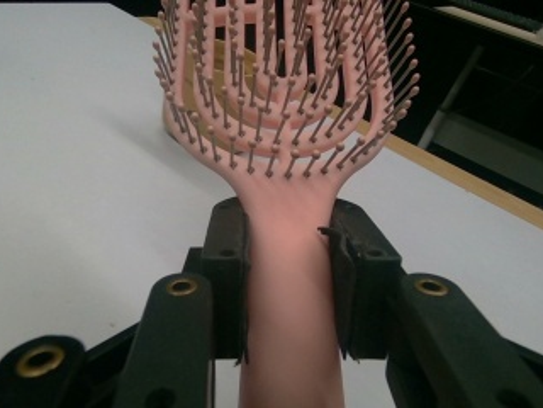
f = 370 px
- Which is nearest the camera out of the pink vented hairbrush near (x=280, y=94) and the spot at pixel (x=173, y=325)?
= spot at pixel (x=173, y=325)
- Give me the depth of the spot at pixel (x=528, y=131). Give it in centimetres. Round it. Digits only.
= 150
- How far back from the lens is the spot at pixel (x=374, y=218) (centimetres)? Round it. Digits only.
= 31
